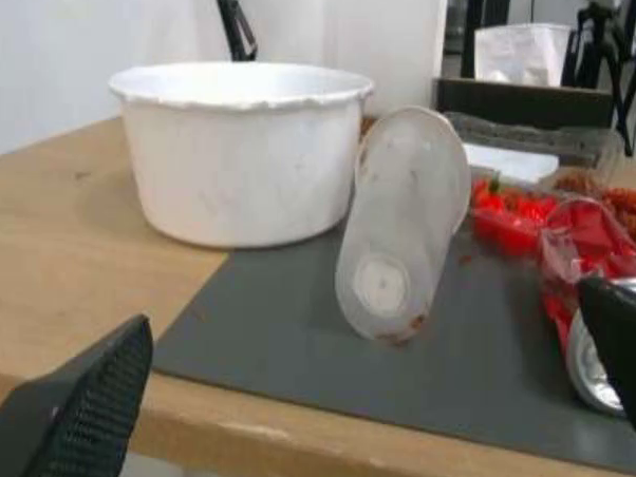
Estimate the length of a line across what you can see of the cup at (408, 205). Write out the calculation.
Real span ≈ 14.7 cm
Edges: (380, 338), (429, 108)
Span in the image = √((429 - 380)² + (338 - 108)²) = 235 px
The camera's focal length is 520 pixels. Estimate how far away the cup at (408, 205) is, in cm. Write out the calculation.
Depth = focal length · real span / span in the image = 520 · 14.7 / 235 = 32.5 cm
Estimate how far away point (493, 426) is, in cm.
24.8
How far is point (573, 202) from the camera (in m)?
0.360
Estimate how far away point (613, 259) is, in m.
0.271
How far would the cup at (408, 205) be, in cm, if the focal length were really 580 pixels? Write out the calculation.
Depth = focal length · real span / span in the image = 580 · 14.7 / 235 = 36.3 cm
